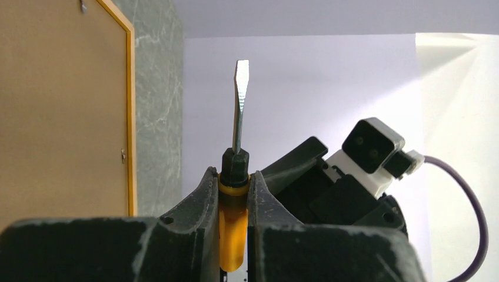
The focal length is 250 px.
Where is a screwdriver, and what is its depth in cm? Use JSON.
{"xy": [233, 176], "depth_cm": 12.5}
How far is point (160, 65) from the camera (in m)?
0.625
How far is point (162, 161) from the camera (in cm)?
60.6
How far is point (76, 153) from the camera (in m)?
0.277
